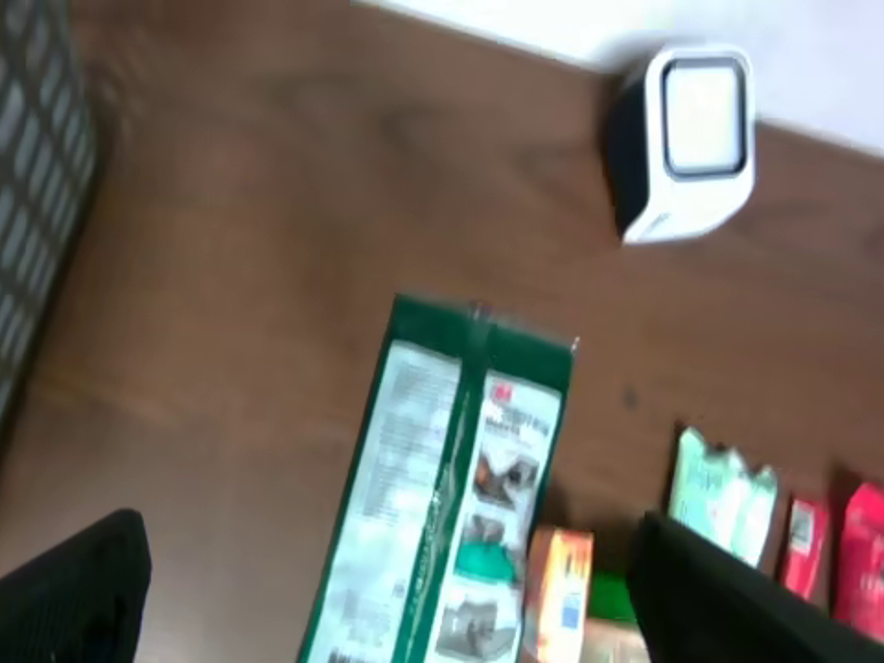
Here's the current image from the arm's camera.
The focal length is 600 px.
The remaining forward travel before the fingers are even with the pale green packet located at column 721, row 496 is 25.3 centimetres.
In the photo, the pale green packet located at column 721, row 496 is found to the right of the gripper.
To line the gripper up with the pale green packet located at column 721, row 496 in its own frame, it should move 23.6 centimetres right and 21.4 centimetres down.
